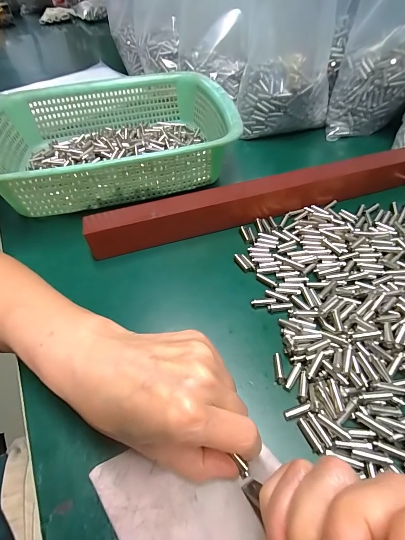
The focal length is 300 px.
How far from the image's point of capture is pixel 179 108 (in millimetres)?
455

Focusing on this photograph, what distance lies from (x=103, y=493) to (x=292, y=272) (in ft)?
0.688

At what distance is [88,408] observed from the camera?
16.6cm

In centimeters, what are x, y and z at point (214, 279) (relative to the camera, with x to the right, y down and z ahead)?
(1.2, 0.9, 28.4)

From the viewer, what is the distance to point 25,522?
300mm

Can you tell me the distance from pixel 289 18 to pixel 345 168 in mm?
247

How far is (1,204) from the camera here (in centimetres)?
32.4

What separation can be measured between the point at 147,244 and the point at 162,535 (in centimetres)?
22.2

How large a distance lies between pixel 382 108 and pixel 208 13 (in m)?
0.328

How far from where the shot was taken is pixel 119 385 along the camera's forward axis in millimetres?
158

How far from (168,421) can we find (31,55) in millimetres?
1491

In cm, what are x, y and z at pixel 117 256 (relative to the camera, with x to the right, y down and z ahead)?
(-8.7, -1.4, 30.6)

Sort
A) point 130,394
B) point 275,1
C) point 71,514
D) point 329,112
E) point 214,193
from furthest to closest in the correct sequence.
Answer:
1. point 329,112
2. point 275,1
3. point 214,193
4. point 71,514
5. point 130,394

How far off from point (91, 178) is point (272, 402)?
0.860 feet

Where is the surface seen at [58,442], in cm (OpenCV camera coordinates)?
(-9.2, 11.0, 20.0)

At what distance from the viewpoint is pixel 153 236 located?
0.993 ft

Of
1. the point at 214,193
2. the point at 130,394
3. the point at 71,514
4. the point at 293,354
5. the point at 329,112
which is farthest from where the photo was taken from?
the point at 329,112

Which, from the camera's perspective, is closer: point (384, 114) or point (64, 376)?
point (64, 376)

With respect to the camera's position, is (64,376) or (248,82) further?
(248,82)

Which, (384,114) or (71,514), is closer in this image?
(71,514)

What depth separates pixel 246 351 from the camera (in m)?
0.235

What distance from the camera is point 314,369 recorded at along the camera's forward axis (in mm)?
209

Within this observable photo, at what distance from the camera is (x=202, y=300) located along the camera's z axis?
0.272 m
